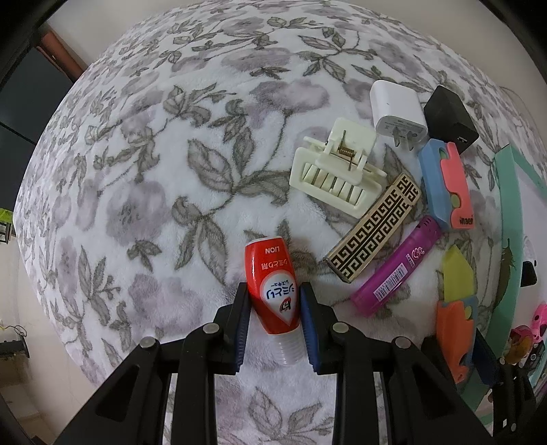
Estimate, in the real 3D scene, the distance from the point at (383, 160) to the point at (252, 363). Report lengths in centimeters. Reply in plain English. Straight-line distance, the point at (383, 160) to the point at (252, 363): 16.3 cm.
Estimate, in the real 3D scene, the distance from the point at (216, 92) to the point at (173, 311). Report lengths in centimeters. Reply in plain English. Straight-line distance, the point at (216, 92) to the point at (173, 311): 18.3 cm.
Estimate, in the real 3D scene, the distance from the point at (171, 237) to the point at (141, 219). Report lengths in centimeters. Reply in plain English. Straight-line distance, the point at (171, 237) to the point at (141, 219): 3.4 cm.
